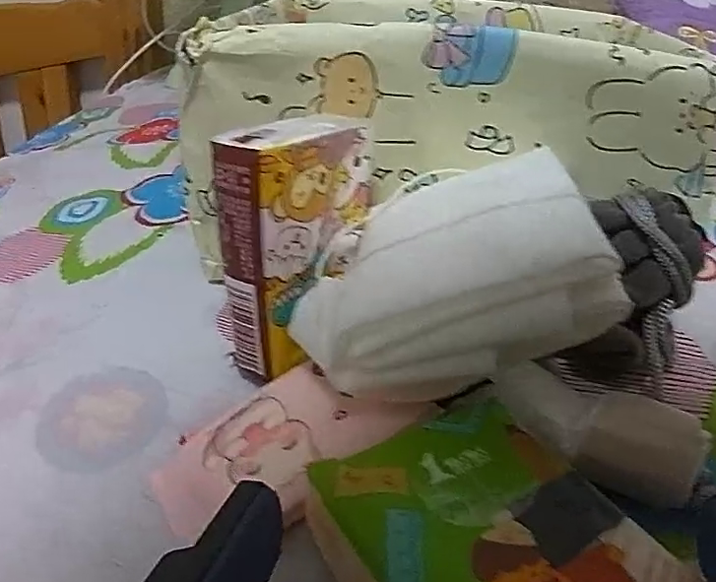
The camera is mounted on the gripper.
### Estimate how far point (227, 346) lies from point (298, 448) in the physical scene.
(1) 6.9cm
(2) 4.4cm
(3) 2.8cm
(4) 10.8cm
1

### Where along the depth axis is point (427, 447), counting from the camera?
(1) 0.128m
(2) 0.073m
1

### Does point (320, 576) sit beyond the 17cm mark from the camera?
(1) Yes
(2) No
2

